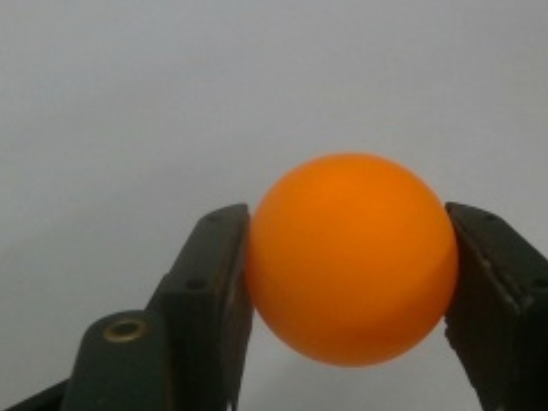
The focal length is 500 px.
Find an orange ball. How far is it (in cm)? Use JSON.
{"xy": [354, 258], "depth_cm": 7.3}
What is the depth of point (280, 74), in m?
0.260
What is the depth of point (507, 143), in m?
0.277
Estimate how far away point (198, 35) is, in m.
0.260
